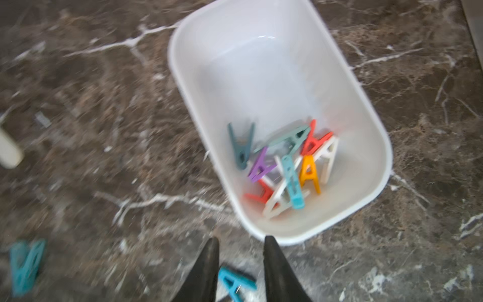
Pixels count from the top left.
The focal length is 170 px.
Question: which one closer to gripper, the blue clothespin seen at (235, 283) or the white storage box seen at (260, 66)?
Answer: The blue clothespin

